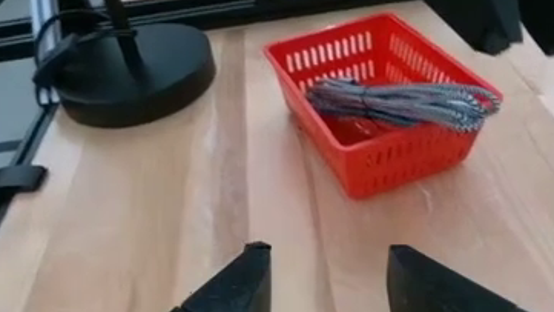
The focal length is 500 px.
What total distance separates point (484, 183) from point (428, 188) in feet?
0.12

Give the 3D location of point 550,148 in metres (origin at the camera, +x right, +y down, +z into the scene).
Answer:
(0.192, -0.005, 0.347)

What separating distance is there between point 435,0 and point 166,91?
0.33 metres

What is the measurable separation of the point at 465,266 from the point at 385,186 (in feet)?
0.24

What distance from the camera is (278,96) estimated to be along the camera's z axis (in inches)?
17.54

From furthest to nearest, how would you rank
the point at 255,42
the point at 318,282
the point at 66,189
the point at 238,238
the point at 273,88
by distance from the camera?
the point at 255,42 → the point at 273,88 → the point at 66,189 → the point at 238,238 → the point at 318,282

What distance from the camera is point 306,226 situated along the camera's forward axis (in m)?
0.32

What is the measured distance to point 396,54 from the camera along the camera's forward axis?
15.79 inches

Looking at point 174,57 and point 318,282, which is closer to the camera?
point 318,282

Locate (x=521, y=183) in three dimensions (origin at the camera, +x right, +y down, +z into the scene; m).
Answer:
(0.160, 0.018, 0.324)

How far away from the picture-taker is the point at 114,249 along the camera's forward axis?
1.075 ft

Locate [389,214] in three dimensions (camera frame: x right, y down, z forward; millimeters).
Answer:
(72, 38, 319)

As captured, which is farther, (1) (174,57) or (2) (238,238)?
(1) (174,57)

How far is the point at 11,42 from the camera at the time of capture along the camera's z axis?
58.7 cm

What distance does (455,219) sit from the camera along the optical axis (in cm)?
30.9

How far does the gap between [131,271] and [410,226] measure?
178 mm

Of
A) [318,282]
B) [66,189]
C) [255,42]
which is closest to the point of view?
[318,282]

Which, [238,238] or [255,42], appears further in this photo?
[255,42]

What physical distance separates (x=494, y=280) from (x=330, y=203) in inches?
4.39

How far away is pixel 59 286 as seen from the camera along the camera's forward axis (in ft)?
1.01

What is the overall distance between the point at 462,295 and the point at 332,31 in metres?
0.35

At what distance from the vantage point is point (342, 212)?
0.33 metres

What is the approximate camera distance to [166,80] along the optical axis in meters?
0.44
